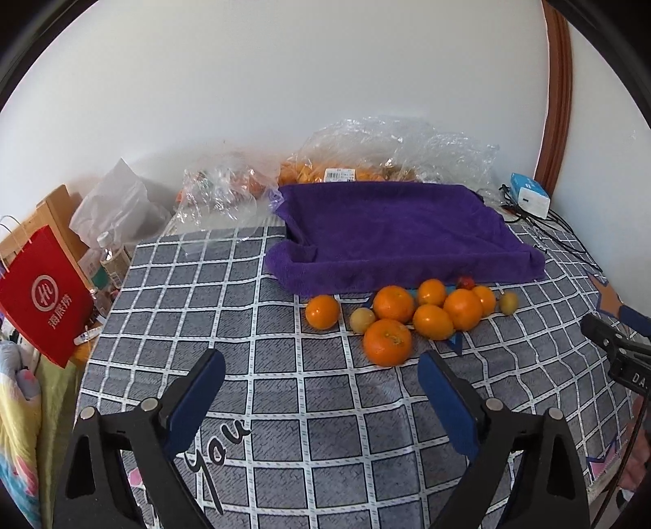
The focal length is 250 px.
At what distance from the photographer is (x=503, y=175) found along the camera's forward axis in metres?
0.512

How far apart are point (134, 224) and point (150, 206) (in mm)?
60

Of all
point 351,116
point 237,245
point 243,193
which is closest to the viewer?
point 237,245

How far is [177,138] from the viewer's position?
0.436 metres

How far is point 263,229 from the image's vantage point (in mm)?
344

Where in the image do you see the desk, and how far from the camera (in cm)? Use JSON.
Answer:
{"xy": [285, 407], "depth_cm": 17.6}

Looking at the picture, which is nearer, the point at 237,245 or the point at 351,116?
the point at 237,245

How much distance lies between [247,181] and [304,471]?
0.393m

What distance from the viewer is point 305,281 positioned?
9.69 inches

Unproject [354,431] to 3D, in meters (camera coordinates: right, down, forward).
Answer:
(0.024, 0.108, 0.159)

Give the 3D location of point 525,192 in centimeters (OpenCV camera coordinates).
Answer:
(46.3, -20.6, 40.0)

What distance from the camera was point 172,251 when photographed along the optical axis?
1.012 feet

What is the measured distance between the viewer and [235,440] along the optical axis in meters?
0.154

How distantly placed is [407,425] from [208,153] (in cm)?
60.3

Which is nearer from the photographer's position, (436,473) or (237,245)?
(436,473)

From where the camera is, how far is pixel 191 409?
0.070 metres

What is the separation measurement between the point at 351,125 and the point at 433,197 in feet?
0.660

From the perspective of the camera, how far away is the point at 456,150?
41.7 centimetres
